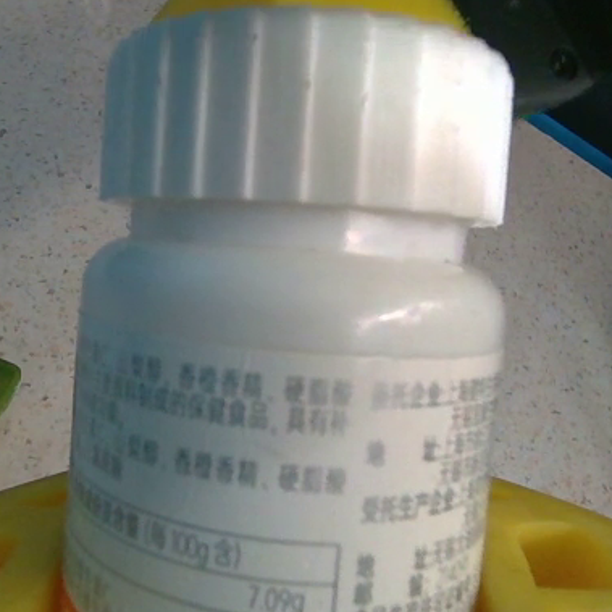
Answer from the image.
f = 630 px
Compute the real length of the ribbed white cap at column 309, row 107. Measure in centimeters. The real-world length of the ribbed white cap at column 309, row 107 comes to approximately 3.6 centimeters.
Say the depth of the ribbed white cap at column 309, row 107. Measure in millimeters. Seen from the camera, the ribbed white cap at column 309, row 107 lies at a depth of 47 millimeters.
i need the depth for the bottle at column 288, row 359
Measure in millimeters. In this image, the depth of the bottle at column 288, row 359 is roughly 47 millimeters.
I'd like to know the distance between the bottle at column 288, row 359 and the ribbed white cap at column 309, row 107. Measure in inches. The bottle at column 288, row 359 and the ribbed white cap at column 309, row 107 sit about 0.7 inches from each other.
